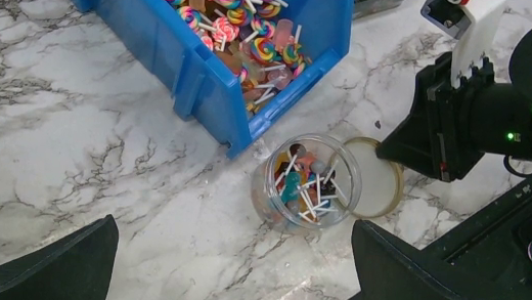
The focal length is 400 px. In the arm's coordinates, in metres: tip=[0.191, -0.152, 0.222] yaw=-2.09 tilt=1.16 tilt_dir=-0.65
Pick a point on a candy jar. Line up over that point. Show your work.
Candy jar: at (308, 183)
Where the gripper would land: (172, 262)
Error right in the picture ~ 0.114 m
Error up in the picture ~ 0.071 m
Picture right, in the arm's axes = (cos(yaw), sin(yaw)) = (cos(-2.09), sin(-2.09)) = (-0.496, -0.868)
Picture up, in the arm's axes = (-sin(yaw), cos(yaw)) = (0.868, -0.496)
Move = error right * picture right + error up * picture up = 0.114 * (-0.496, -0.868) + 0.071 * (0.868, -0.496) = (0.005, -0.134) m
Goal = tip + move = (0.191, -0.152) + (0.005, -0.134) = (0.196, -0.286) m
Length of the move = sqrt(0.005**2 + (-0.134)**2) = 0.134 m
Lined up before moving (within 0.02 m)? 0.134 >= 0.02, so no
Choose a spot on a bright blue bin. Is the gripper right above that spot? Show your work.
Bright blue bin: at (157, 40)
Where the gripper would land: (172, 262)
Error right in the picture ~ -0.029 m
Error up in the picture ~ 0.163 m
Picture right, in the arm's axes = (cos(yaw), sin(yaw)) = (cos(-2.09), sin(-2.09)) = (-0.496, -0.868)
Picture up, in the arm's axes = (-sin(yaw), cos(yaw)) = (0.868, -0.496)
Move = error right * picture right + error up * picture up = -0.029 * (-0.496, -0.868) + 0.163 * (0.868, -0.496) = (0.156, -0.056) m
Goal = tip + move = (0.191, -0.152) + (0.156, -0.056) = (0.347, -0.208) m
Length of the move = sqrt(0.156**2 + (-0.056)**2) = 0.166 m
Lined up (within 0.02 m)? 0.166 >= 0.02, so no
